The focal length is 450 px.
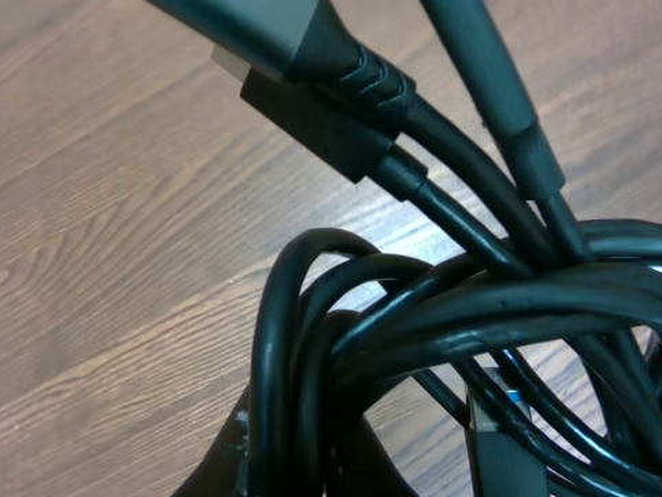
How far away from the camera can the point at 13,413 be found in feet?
1.261

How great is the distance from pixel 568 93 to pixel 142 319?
406 millimetres

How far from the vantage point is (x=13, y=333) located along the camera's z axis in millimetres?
402

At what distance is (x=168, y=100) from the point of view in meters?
0.434

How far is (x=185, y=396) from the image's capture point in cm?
36.4

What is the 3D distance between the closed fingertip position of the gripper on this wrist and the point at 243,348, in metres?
0.284

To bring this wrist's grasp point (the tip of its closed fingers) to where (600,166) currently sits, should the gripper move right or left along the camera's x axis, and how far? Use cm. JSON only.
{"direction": "right", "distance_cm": 21.5}

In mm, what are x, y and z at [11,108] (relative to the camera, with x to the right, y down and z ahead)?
(-345, -151, 464)

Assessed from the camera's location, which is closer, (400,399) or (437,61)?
(400,399)

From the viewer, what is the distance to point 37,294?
0.407 meters

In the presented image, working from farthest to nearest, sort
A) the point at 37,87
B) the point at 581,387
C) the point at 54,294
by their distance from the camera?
the point at 37,87, the point at 54,294, the point at 581,387

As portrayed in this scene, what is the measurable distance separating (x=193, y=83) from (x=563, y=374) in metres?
0.407

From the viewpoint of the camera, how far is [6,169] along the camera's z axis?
44.7 centimetres

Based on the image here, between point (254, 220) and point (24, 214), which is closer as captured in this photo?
point (254, 220)

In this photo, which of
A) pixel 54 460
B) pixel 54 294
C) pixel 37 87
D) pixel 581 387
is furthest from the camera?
pixel 37 87

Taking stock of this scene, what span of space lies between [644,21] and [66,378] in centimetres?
57.6

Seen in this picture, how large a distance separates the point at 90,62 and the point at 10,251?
21.3 centimetres

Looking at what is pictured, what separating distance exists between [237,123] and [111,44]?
18.2 centimetres

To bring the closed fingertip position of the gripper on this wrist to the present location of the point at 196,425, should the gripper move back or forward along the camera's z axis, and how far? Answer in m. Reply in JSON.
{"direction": "forward", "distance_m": 0.263}

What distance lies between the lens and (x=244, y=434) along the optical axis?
70 millimetres

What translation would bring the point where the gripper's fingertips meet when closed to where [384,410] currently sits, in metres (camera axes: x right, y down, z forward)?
(0.045, 0.088, 0.244)

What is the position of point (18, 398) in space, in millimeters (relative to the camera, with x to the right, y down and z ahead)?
(-281, 135, 386)

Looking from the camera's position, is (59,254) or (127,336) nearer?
(127,336)

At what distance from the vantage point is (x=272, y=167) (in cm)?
40.0

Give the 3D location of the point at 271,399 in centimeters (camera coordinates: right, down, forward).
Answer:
(-0.9, 2.2, 6.6)

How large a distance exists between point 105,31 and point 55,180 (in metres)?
0.172

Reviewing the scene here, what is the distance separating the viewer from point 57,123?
0.449 meters
